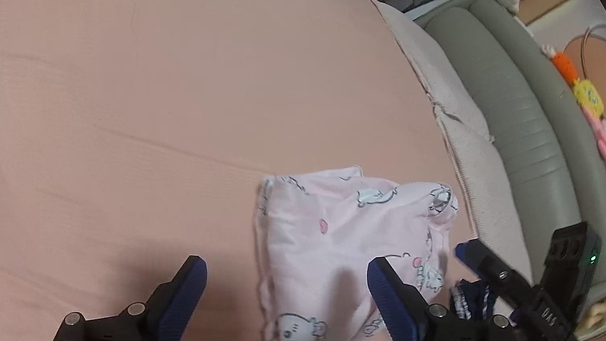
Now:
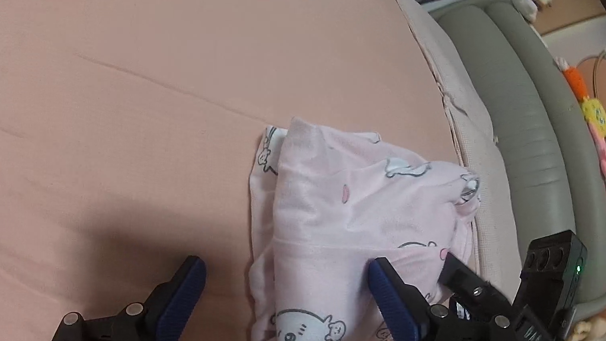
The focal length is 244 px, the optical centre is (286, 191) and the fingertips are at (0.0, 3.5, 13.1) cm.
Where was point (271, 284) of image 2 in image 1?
[273, 297]
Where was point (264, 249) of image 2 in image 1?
[267, 272]
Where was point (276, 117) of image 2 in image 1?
[273, 167]
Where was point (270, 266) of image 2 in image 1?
[272, 284]
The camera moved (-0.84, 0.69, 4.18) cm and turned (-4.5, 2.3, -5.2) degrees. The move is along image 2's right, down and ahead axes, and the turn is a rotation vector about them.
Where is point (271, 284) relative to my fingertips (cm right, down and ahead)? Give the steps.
In image 1: (273, 297)
Lens distortion: too large to triangulate
Estimated depth ≈ 13.5 cm
Right of the camera ≈ -0.9 cm
Down from the camera ≈ 5.4 cm
Offset = (right, down, depth) − fingertips = (-0.9, 5.4, 13.5) − (0.0, 3.5, 13.1) = (-0.9, 1.9, 0.4) cm
Between the fingers? no
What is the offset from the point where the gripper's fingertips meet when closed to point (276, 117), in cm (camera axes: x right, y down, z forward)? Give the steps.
In image 1: (273, 167)
Lens distortion: too large to triangulate
Estimated depth ≈ 19.0 cm
Right of the camera ≈ -0.9 cm
Down from the camera ≈ -5.9 cm
Offset = (right, down, depth) − fingertips = (-0.9, -5.9, 19.0) − (0.0, 3.5, 13.1) = (-0.9, -9.4, 5.9) cm
Between the fingers? no
